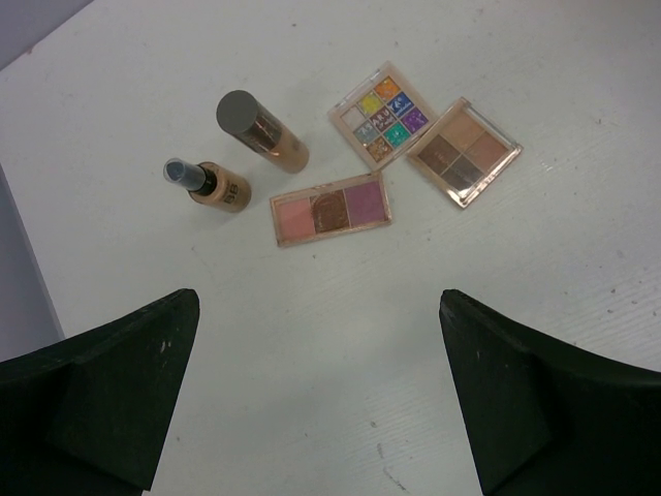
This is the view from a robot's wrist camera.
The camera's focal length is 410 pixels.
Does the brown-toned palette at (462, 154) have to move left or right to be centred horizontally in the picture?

Left.

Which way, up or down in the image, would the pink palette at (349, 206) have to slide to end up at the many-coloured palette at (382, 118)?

Up.

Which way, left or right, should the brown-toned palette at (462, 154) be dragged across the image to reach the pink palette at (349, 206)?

Left.

